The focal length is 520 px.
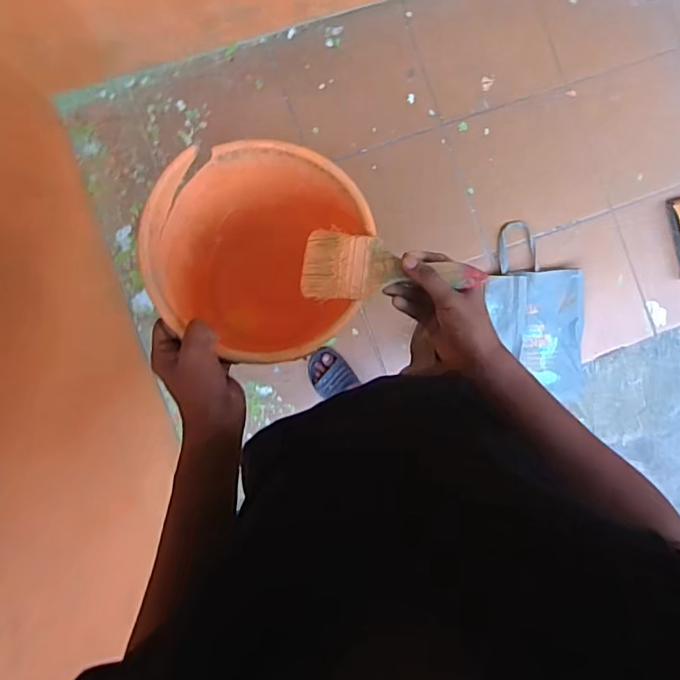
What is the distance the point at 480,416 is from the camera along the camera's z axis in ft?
1.709

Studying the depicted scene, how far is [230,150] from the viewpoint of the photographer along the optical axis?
565mm

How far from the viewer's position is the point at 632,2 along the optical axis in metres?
1.425

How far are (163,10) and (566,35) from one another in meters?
1.181

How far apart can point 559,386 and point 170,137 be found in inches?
53.06

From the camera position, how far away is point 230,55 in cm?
142.1

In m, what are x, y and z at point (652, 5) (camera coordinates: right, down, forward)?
(0.977, -1.042, 1.429)

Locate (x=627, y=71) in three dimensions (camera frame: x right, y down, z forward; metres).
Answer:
(0.871, -0.809, 1.416)

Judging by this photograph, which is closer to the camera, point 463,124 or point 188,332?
point 188,332

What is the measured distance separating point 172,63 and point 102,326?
74.5cm

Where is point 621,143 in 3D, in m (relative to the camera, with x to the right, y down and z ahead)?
(0.871, -0.606, 1.482)

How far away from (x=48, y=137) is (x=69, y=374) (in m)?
0.488

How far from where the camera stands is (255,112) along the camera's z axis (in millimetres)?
1470

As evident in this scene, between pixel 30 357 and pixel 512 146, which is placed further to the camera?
pixel 512 146

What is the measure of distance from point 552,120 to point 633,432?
101.6 cm

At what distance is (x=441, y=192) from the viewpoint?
1.495 metres

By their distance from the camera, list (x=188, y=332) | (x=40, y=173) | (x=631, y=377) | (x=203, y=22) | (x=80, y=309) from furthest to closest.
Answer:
(x=631, y=377), (x=203, y=22), (x=80, y=309), (x=40, y=173), (x=188, y=332)

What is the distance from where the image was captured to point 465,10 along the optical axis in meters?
1.432

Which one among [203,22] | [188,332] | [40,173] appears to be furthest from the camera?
[203,22]

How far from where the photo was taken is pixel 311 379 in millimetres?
1491

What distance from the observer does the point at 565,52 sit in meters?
1.485

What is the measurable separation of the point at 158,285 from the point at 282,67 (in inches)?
45.25
